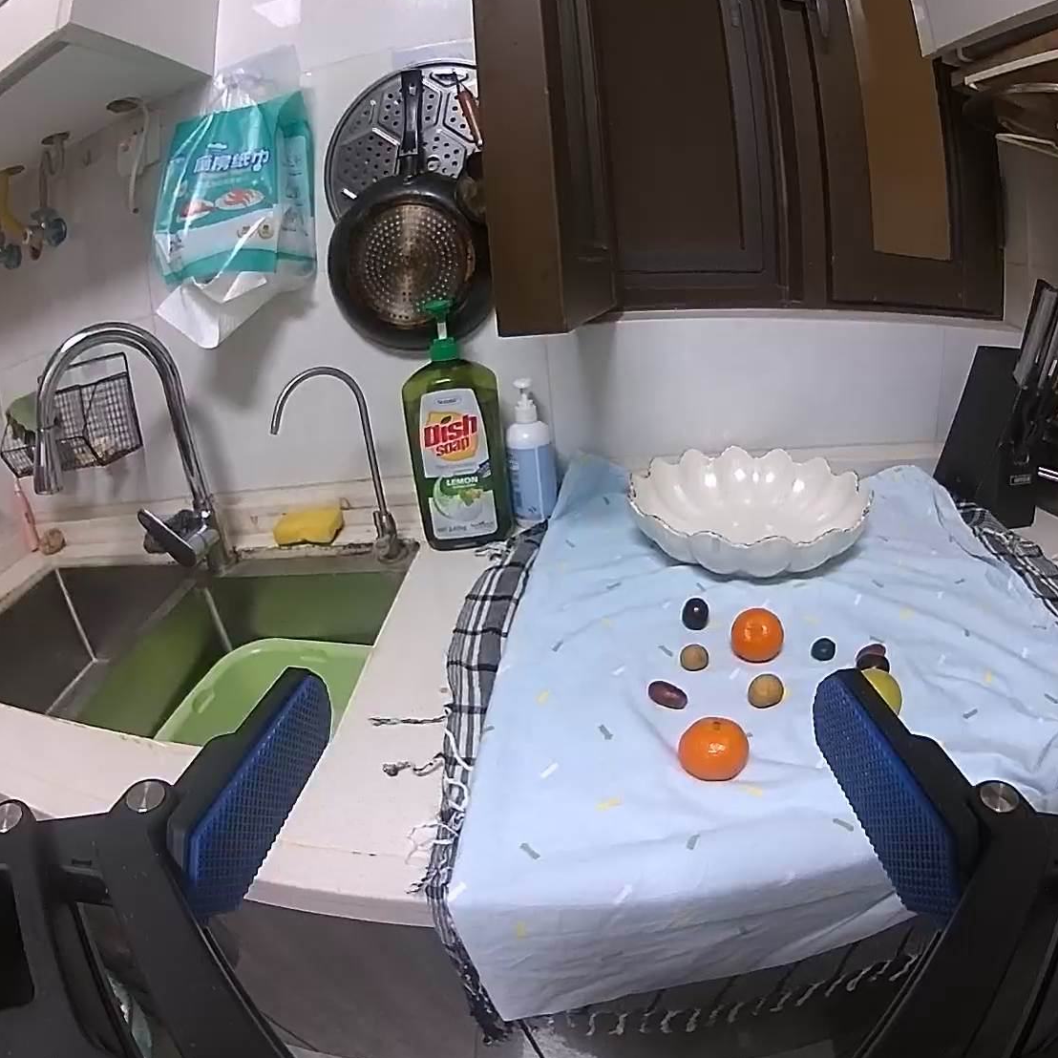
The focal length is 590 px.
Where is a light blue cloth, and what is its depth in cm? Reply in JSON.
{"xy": [675, 831], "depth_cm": 31.4}
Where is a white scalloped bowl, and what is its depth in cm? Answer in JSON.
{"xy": [751, 516], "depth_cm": 71.3}
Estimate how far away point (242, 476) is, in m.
0.792
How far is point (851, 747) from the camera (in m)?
0.093
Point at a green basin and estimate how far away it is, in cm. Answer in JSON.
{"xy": [245, 687], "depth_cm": 68.9}
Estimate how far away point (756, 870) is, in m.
0.281
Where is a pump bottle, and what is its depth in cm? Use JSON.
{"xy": [532, 458], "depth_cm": 71.1}
